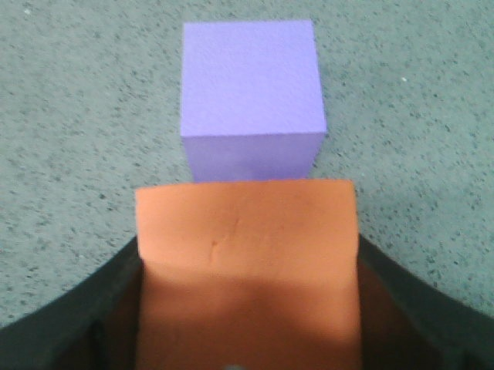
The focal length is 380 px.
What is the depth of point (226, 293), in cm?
9.3
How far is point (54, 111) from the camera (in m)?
0.23
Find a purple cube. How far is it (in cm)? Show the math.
Location: (252, 125)
Endpoints: (181, 102), (322, 99)
Apparent span = sqrt((322 - 181)^2 + (102 - 99)^2) = 141 px
Real span: about 5.9 cm
Depth = focal length * real span / apparent span = 380 * 5.9 / 141 = 15.9 cm
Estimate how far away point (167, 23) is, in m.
0.25
